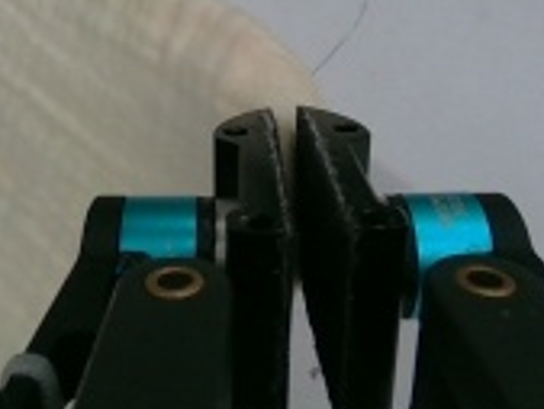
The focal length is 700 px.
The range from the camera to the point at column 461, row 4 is 22 cm.
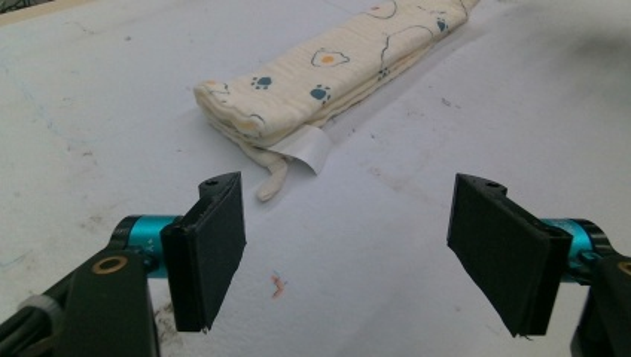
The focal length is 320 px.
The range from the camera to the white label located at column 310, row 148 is 20 cm.
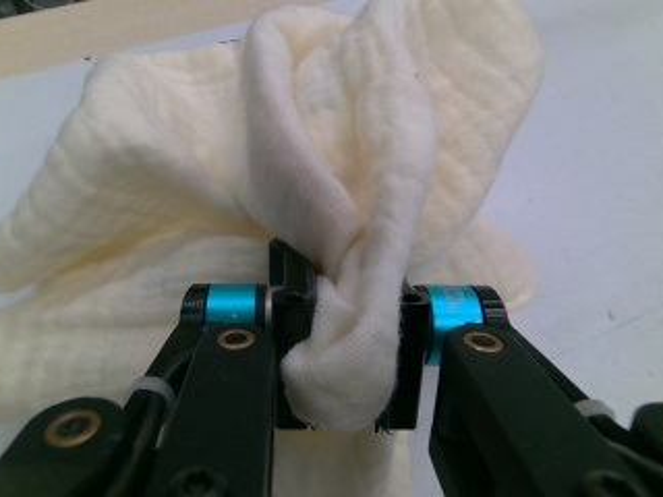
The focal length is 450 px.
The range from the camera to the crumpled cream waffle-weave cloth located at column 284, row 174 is 10 cm.
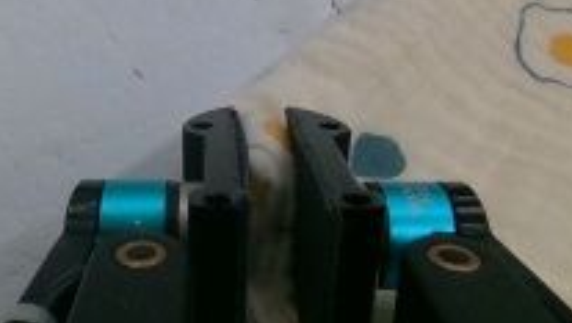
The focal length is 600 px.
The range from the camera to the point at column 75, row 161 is 11 cm.
